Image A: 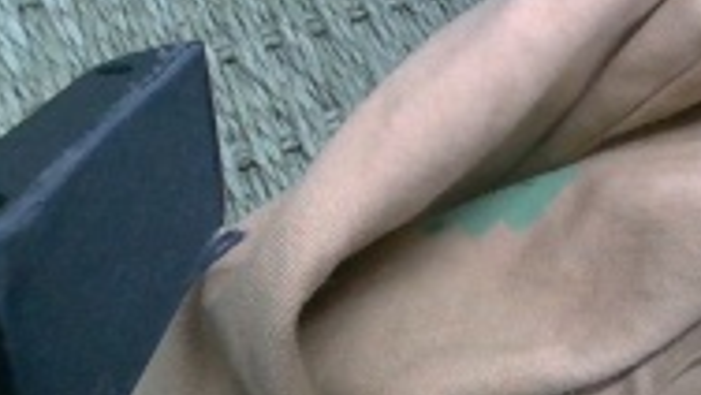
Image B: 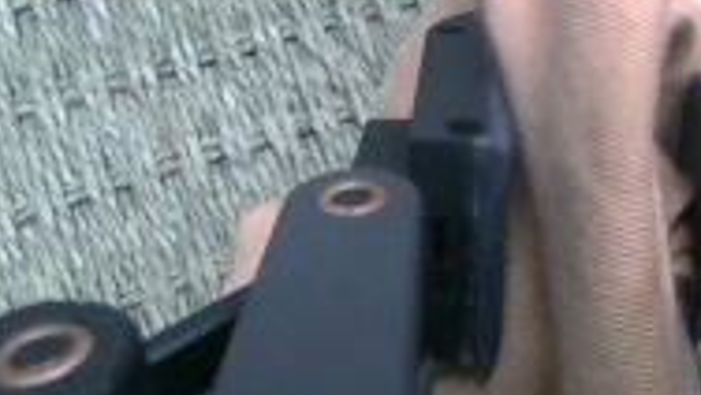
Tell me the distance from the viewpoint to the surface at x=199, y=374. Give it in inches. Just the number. 3.2
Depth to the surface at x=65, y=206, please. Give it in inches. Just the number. 7.6
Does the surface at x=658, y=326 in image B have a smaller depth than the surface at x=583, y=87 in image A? Yes.
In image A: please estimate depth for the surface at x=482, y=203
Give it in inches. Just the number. 4.8
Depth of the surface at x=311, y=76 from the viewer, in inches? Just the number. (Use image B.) 8.0
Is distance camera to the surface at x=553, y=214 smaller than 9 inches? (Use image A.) Yes.
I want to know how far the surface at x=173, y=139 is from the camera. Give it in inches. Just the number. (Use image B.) 7.8
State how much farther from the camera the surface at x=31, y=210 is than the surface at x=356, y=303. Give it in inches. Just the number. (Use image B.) 5.0
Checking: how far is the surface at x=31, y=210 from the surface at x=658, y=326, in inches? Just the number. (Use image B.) 6.0
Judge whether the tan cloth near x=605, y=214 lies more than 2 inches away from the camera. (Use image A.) Yes.
